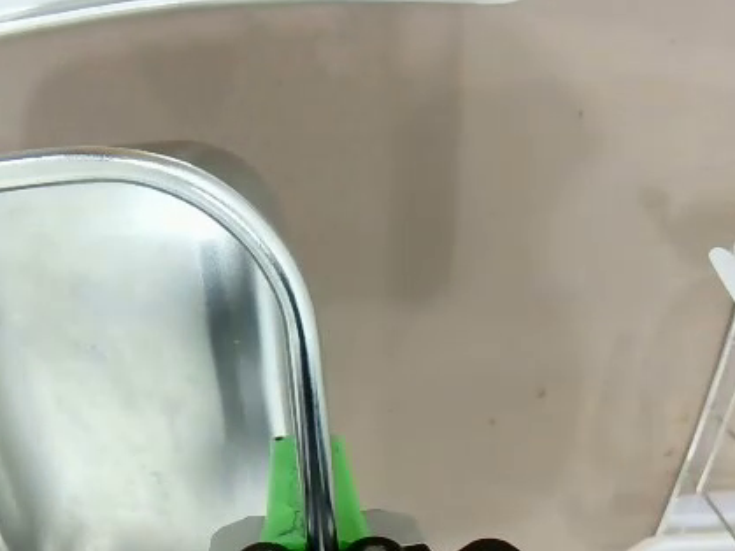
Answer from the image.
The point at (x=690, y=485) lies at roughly 30.0 cm from the camera.
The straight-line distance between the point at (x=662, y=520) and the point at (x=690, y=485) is 2.6 cm.
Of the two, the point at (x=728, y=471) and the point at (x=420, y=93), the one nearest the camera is the point at (x=420, y=93).
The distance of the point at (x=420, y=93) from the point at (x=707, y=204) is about 13.5 cm.
